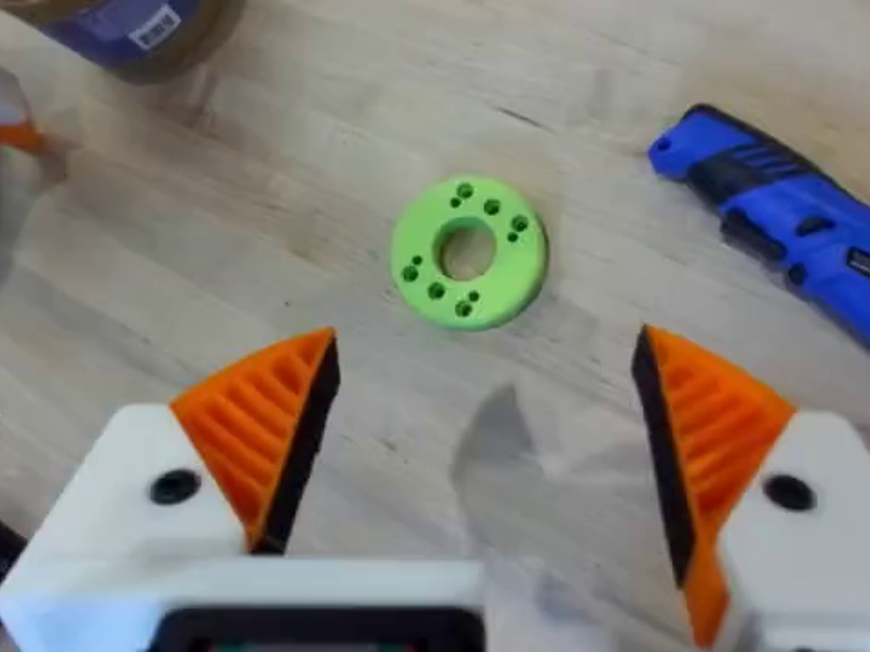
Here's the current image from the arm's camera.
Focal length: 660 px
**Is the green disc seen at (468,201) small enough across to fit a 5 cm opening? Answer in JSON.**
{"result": false}

